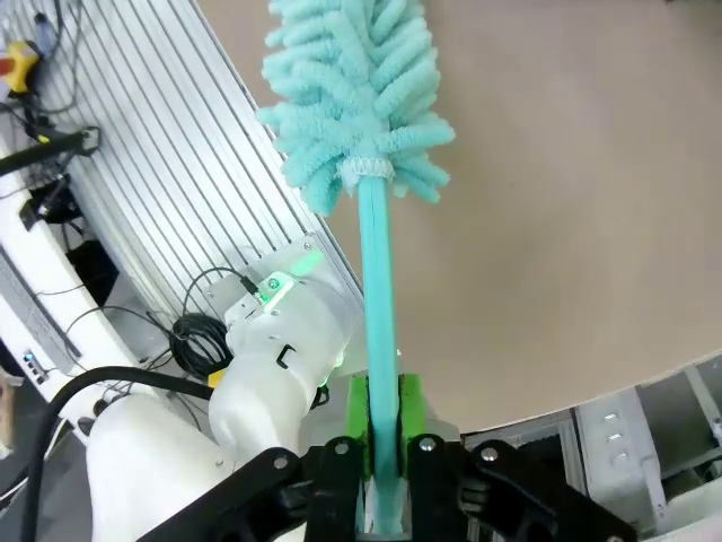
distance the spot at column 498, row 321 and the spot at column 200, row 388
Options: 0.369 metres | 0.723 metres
0.369 metres
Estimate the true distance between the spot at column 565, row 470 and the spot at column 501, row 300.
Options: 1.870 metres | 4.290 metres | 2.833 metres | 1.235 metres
1.235 metres
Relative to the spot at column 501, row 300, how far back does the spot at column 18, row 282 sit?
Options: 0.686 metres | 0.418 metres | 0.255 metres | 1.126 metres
0.255 metres
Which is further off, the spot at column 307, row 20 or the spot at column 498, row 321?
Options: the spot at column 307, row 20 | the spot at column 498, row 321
the spot at column 498, row 321
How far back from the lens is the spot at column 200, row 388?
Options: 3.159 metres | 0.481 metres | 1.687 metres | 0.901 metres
0.481 metres
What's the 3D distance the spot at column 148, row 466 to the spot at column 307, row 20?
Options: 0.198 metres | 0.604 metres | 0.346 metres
0.346 metres
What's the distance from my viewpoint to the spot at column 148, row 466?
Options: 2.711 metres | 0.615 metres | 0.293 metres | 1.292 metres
0.293 metres
